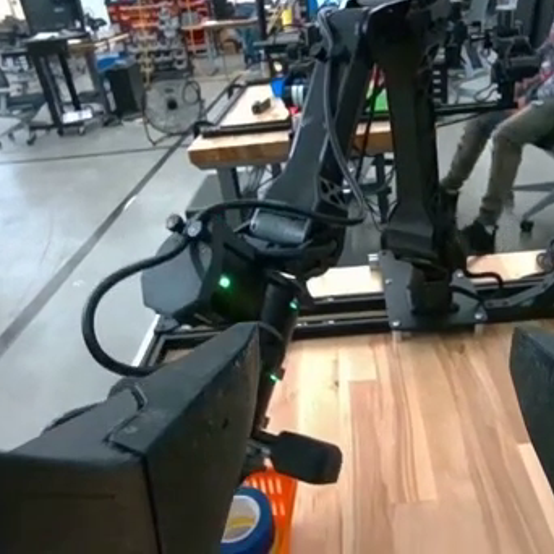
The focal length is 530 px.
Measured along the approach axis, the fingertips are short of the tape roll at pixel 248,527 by 225 mm.
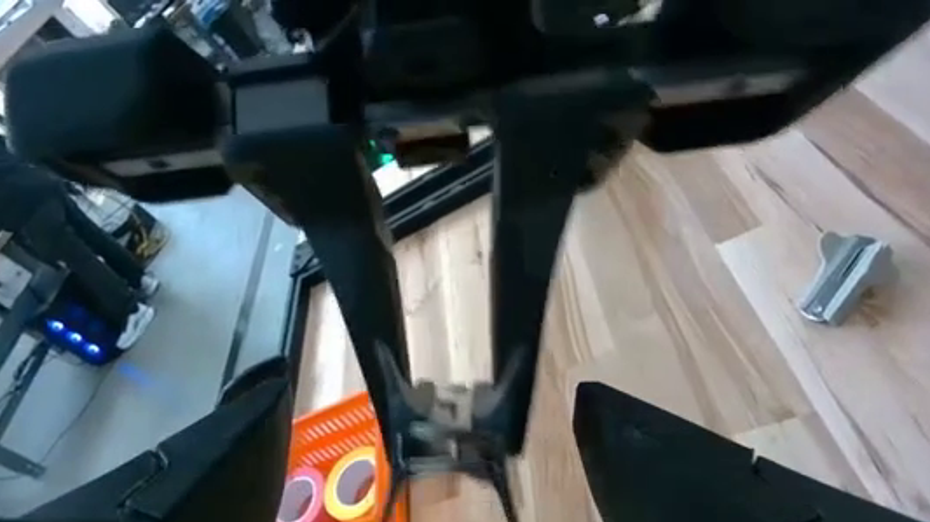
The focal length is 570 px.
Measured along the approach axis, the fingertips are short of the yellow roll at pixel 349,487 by 280 mm.
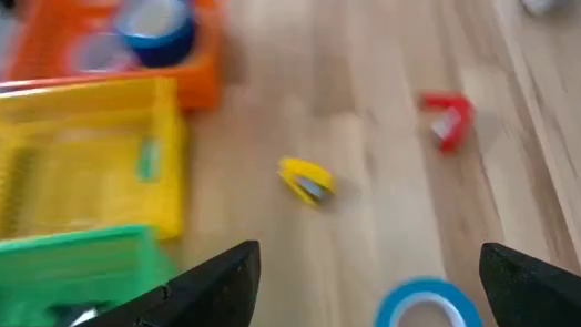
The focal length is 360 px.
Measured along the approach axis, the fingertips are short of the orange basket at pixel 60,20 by 245 mm.
